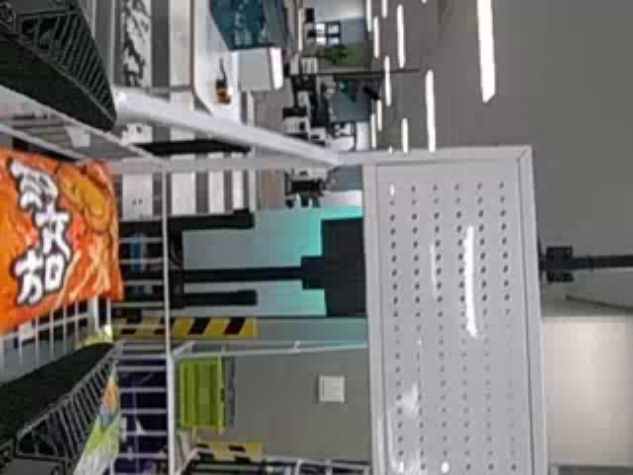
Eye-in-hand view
Q1. which is deeper the point at column 125, row 105 or the point at column 260, row 379
(A) the point at column 260, row 379
(B) the point at column 125, row 105
A1. A

Q2. Of the point at column 254, row 442 and the point at column 444, row 313, is the latter farther from the camera?
(A) No
(B) Yes
A2. A

Q3. The point at column 384, row 232 or the point at column 238, row 331, which one's closer?
(A) the point at column 384, row 232
(B) the point at column 238, row 331
A3. A

Q4. Estimate the distance from the camera to the point at column 515, row 446.
(A) 0.71 meters
(B) 0.50 meters
A4. B

Q5. Could you work out the distance between the point at column 260, row 379 and the point at column 238, row 331?
(A) 0.08 meters
(B) 0.27 meters
(C) 0.05 meters
(D) 0.15 meters
A5. B

